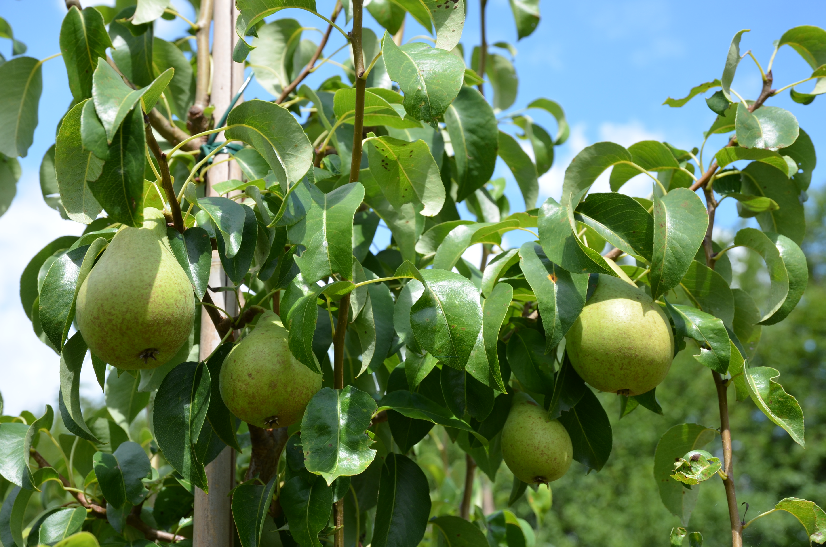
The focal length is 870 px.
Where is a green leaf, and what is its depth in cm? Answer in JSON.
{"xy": [182, 417], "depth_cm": 50.7}
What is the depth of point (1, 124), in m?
0.693
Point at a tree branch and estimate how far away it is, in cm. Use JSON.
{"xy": [102, 511], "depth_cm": 64.6}
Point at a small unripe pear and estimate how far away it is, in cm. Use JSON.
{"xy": [136, 298], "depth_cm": 45.2}
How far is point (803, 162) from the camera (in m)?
0.676
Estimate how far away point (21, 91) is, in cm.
70.2
